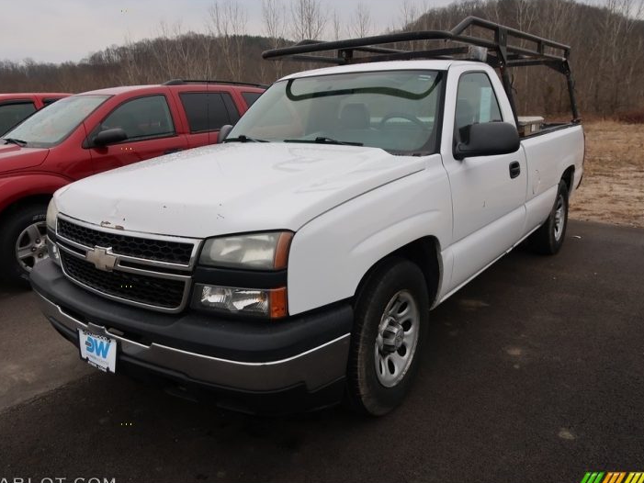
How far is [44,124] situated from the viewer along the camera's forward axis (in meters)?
5.36

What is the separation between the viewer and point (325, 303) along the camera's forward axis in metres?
2.13

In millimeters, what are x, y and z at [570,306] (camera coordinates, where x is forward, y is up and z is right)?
(4211, -521, 1995)

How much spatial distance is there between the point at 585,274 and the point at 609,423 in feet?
8.52

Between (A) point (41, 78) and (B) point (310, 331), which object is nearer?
(B) point (310, 331)

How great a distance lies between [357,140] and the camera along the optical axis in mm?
3169

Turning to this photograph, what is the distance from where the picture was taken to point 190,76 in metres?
22.1

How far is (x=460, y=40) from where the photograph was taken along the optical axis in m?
3.65

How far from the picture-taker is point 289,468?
238cm

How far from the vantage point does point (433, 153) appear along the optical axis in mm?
2945

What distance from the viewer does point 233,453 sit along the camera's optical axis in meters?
2.48

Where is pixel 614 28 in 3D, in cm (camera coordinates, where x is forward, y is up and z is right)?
(3538, 1444, 1973)

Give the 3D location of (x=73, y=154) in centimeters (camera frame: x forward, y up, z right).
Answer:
(485, 83, -238)

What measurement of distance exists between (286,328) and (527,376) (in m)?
1.86

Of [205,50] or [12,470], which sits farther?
[205,50]

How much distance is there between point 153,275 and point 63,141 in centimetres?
345

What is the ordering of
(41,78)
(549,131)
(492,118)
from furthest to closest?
1. (41,78)
2. (549,131)
3. (492,118)

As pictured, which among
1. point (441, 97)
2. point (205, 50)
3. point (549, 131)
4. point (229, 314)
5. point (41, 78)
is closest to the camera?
point (229, 314)

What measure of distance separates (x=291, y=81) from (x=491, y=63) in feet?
5.73

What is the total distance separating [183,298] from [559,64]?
5781 mm

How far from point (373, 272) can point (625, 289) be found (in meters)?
3.17

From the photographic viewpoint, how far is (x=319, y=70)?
13.3 ft

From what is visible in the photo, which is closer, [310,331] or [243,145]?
[310,331]
